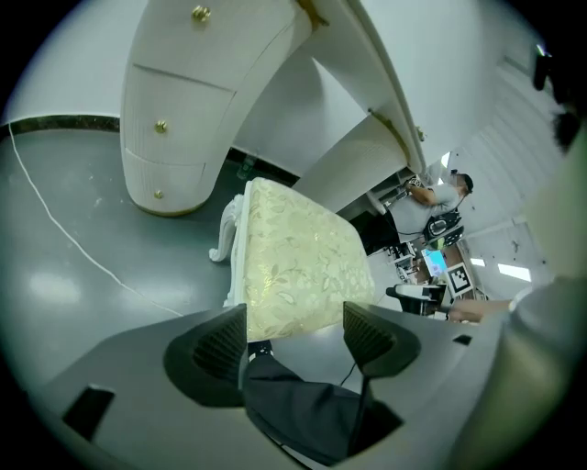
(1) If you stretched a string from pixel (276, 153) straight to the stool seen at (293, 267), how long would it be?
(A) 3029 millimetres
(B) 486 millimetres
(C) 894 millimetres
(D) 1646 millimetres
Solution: (C)
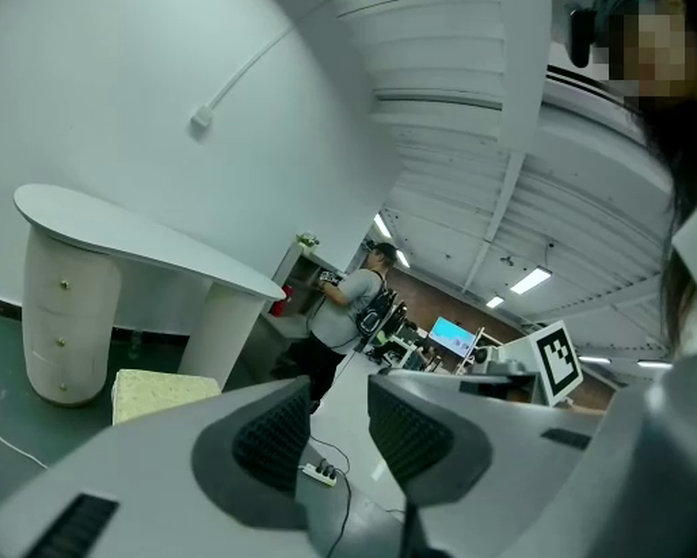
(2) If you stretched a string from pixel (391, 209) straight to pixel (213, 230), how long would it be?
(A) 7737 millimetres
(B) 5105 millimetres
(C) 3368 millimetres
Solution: (C)
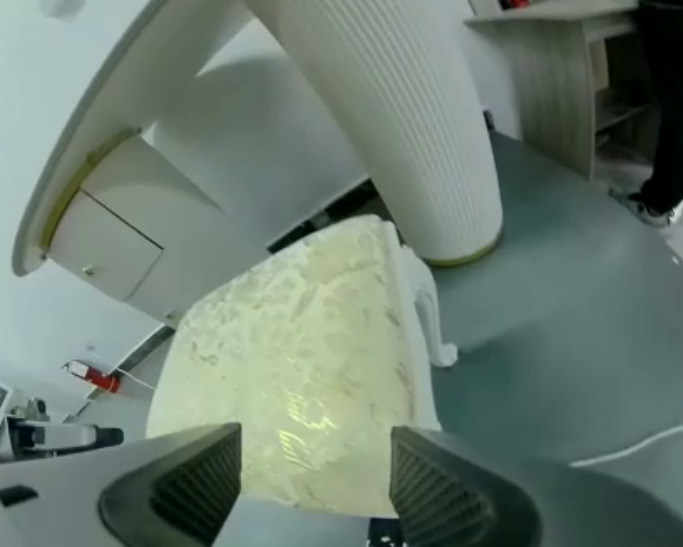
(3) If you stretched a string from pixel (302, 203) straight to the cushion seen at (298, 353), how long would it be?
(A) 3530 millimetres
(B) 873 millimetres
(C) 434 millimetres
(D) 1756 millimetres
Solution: (B)
